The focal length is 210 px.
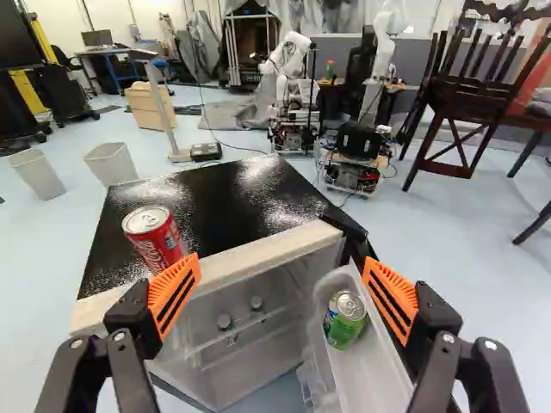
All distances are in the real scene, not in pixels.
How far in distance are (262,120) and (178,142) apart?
4.063 feet

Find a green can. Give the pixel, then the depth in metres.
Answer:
(346, 322), 0.327 metres

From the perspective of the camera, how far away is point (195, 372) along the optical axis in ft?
2.04

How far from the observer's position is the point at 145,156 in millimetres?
2501

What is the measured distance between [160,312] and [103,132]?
4271 mm

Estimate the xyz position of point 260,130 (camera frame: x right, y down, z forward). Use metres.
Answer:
(-0.366, -1.307, 3.172)

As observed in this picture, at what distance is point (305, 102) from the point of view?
2.25 metres

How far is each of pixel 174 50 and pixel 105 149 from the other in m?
6.33

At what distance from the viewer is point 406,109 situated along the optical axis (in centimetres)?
278.3

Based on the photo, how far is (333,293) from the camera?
39.9 cm

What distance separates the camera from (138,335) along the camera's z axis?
10.7 cm

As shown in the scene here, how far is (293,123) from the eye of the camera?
7.435 feet

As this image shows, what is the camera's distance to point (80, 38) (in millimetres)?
4402

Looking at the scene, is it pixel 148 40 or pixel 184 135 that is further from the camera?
pixel 148 40

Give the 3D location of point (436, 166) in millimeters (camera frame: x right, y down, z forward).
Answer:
(1222, -390, 1640)

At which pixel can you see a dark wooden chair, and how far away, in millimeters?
(465,103), 1427 millimeters

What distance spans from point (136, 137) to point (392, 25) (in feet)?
10.89

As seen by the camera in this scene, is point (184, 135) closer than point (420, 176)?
No

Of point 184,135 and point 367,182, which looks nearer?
point 367,182

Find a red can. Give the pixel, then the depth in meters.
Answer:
(155,237), 0.259 meters
